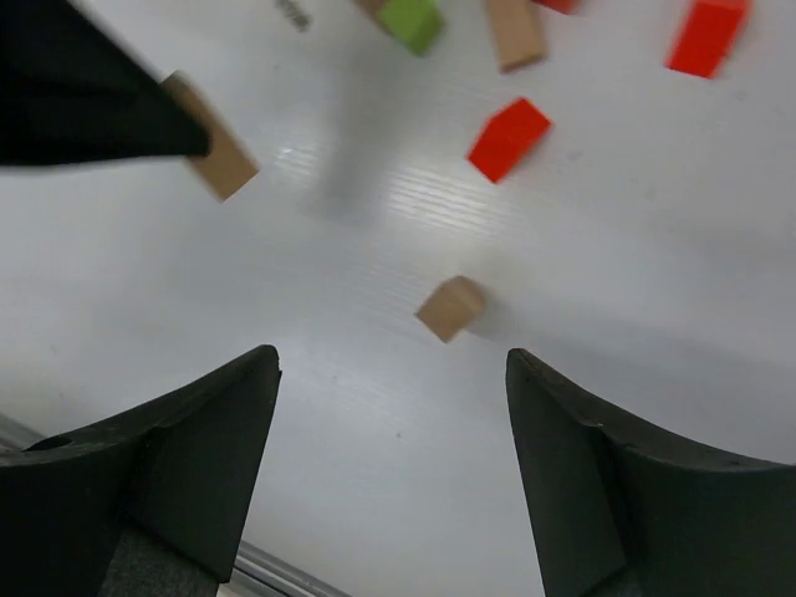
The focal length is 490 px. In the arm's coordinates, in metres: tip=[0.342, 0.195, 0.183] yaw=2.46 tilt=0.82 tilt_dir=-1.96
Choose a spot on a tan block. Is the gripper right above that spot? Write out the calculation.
Tan block: at (457, 304)
Where the gripper would land: (464, 311)
Error right in the image ≈ -0.003 m
Error up in the image ≈ 0.004 m
Image right, in the arm's axes = (cos(yaw), sin(yaw)) = (cos(2.46), sin(2.46)) = (-0.777, 0.630)
Image up, in the arm's axes = (-sin(yaw), cos(yaw)) = (-0.630, -0.777)
Move = error right × image right + error up × image up = -0.003 × (-0.777, 0.630) + 0.004 × (-0.630, -0.777) = (0.000, -0.005) m
Goal = tip + move = (0.342, 0.195) + (0.000, -0.005) = (0.342, 0.190) m
Distance to move = √(0.000² + (-0.005)²) = 0.005 m
Lined up (within 0.02 m)? 0.005 < 0.02, so yes
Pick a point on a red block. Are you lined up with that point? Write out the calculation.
Red block: at (714, 21)
Where the gripper would land: (464, 311)
Error right in the image ≈ 0.118 m
Error up in the image ≈ 0.145 m
Image right, in the arm's axes = (cos(yaw), sin(yaw)) = (cos(2.46), sin(2.46)) = (-0.777, 0.630)
Image up, in the arm's axes = (-sin(yaw), cos(yaw)) = (-0.630, -0.777)
Move = error right × image right + error up × image up = 0.118 × (-0.777, 0.630) + 0.145 × (-0.630, -0.777) = (-0.183, -0.038) m
Goal = tip + move = (0.342, 0.195) + (-0.183, -0.038) = (0.159, 0.157) m
Distance to move = √((-0.183)² + (-0.038)²) = 0.187 m
Lined up (within 0.02 m)? 0.187 ≥ 0.02, so no
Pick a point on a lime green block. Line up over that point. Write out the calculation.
Lime green block: at (413, 21)
Where the gripper would land: (464, 311)
Error right in the image ≈ -0.034 m
Error up in the image ≈ 0.161 m
Image right, in the arm's axes = (cos(yaw), sin(yaw)) = (cos(2.46), sin(2.46)) = (-0.777, 0.630)
Image up, in the arm's axes = (-sin(yaw), cos(yaw)) = (-0.630, -0.777)
Move = error right × image right + error up × image up = -0.034 × (-0.777, 0.630) + 0.161 × (-0.630, -0.777) = (-0.075, -0.147) m
Goal = tip + move = (0.342, 0.195) + (-0.075, -0.147) = (0.267, 0.048) m
Distance to move = √((-0.075)² + (-0.147)²) = 0.165 m
Already lined up (within 0.02 m)? 0.165 ≥ 0.02, so no
